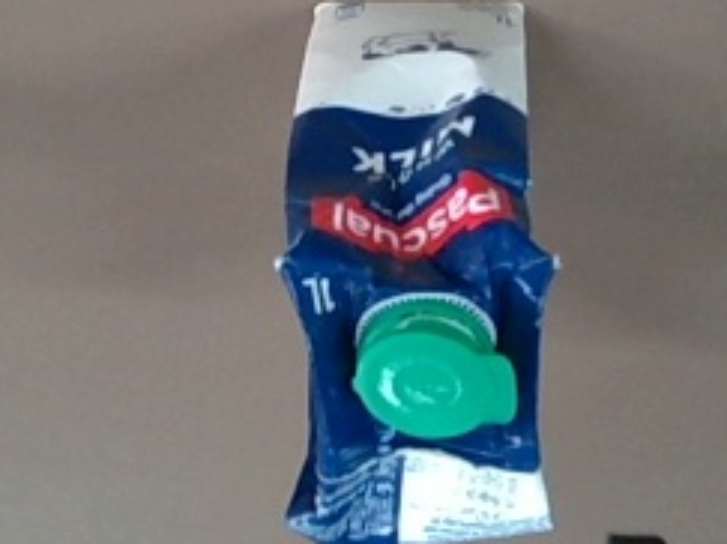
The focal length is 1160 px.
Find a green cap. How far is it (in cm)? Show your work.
Location: (435, 378)
Endpoints: (357, 366), (510, 366)
Size in the image = 510 - 357 = 153 px
Actual size ~ 3.3 cm
Depth = focal length * actual size / size in the image = 1160 * 3.3 / 153 = 25.0 cm
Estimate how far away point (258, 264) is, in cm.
47.0
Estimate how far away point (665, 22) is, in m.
0.413
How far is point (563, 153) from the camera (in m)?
0.438
